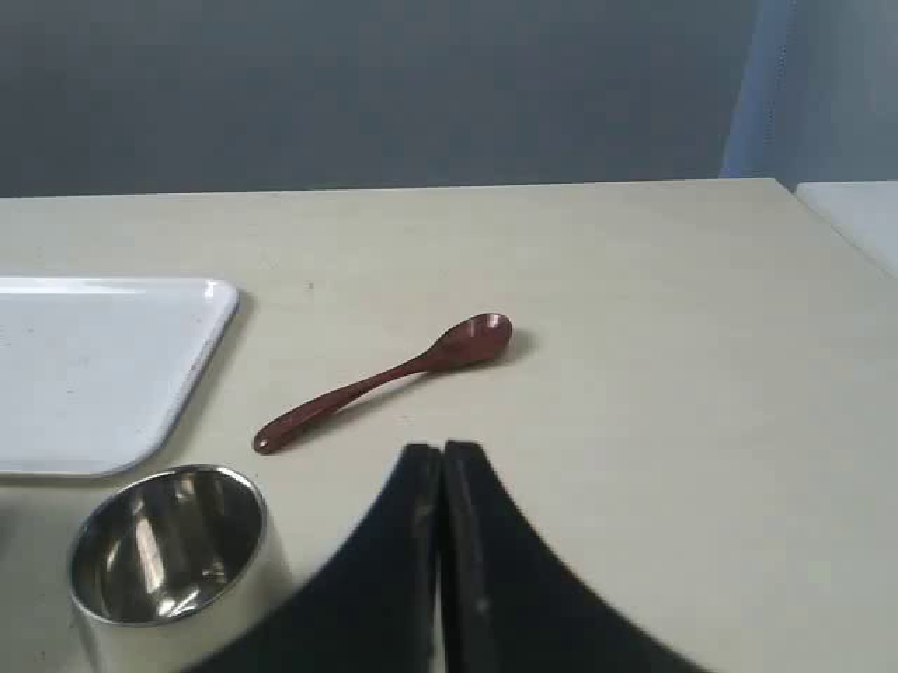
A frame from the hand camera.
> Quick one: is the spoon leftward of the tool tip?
No
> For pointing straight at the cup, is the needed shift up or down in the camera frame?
Down
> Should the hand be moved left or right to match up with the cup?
Left
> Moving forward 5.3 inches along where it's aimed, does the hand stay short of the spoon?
Yes
